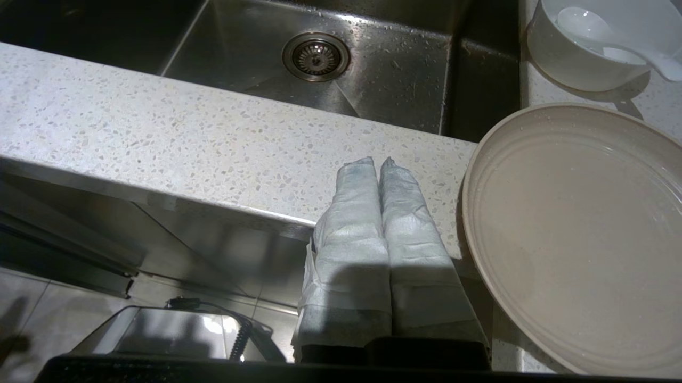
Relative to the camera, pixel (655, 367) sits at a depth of 203 millimetres.
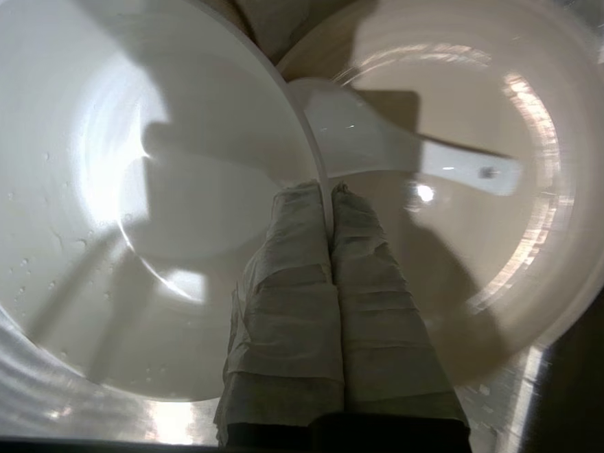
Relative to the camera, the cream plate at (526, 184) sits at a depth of 247 millimetres.
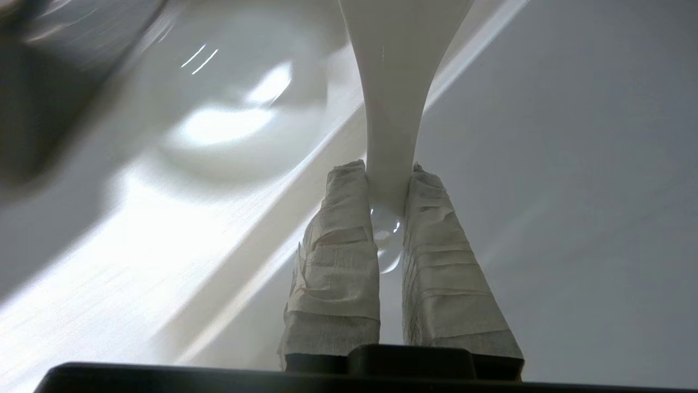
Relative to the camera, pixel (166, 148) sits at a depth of 251 millimetres.
